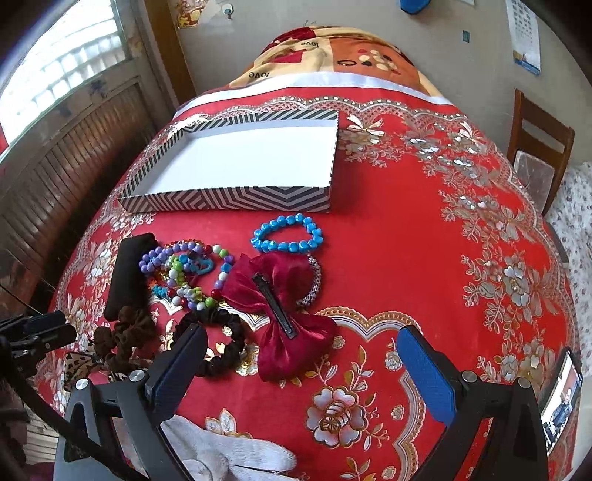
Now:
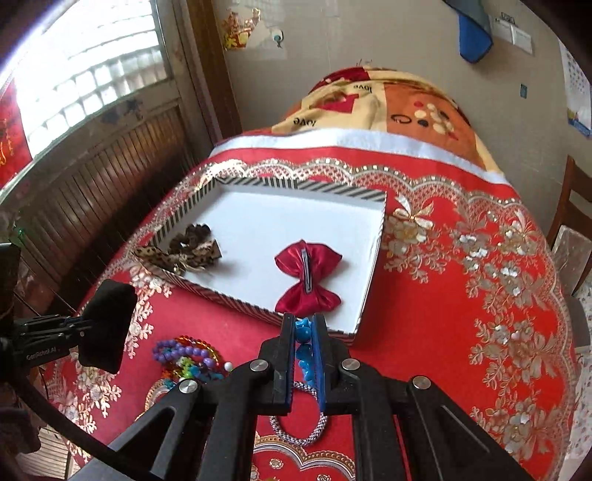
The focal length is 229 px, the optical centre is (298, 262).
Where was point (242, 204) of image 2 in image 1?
[210, 144]
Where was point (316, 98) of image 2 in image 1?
[267, 56]
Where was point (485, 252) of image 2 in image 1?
[436, 149]
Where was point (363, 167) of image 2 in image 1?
[316, 98]
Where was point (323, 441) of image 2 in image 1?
[324, 297]
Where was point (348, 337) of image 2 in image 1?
[324, 194]
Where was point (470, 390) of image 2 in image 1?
[453, 242]
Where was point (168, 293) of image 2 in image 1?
[151, 220]
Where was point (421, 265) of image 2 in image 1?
[378, 156]
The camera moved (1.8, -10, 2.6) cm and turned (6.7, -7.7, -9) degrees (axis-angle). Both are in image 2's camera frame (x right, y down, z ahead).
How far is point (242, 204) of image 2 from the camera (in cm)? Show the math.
Same point in image 1: (210, 144)
Lens distortion: too large to triangulate
Estimated depth ≈ 39.5 cm
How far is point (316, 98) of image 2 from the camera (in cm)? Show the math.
Same point in image 1: (267, 56)
Lens distortion: too large to triangulate
Estimated depth ≈ 51.5 cm
